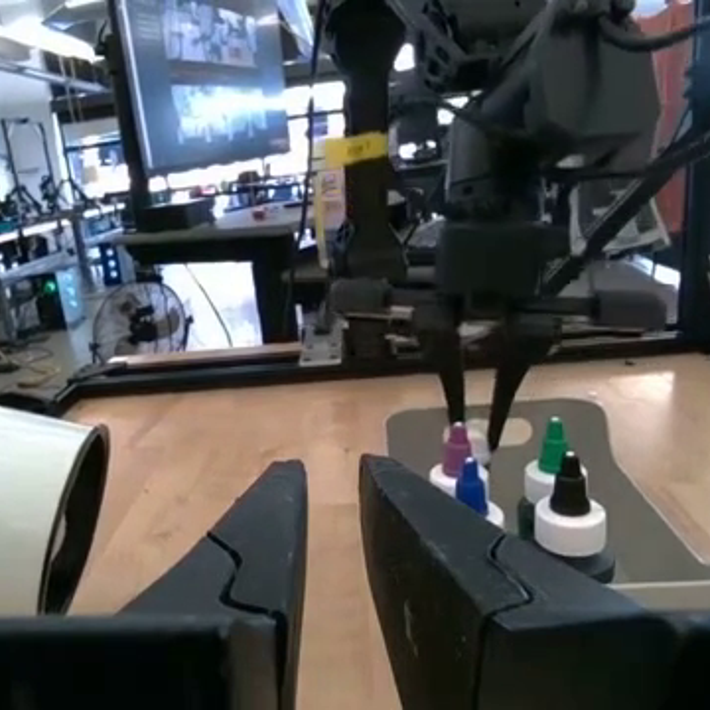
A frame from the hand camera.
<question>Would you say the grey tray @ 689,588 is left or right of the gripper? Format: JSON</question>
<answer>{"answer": "right"}</answer>
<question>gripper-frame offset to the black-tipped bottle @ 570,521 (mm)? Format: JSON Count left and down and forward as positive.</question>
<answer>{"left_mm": -118, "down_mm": 100, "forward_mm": 134}</answer>
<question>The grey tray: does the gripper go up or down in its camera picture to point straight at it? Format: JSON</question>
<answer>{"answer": "down"}</answer>
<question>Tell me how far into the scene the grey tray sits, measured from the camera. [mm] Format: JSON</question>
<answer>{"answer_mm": 247}</answer>
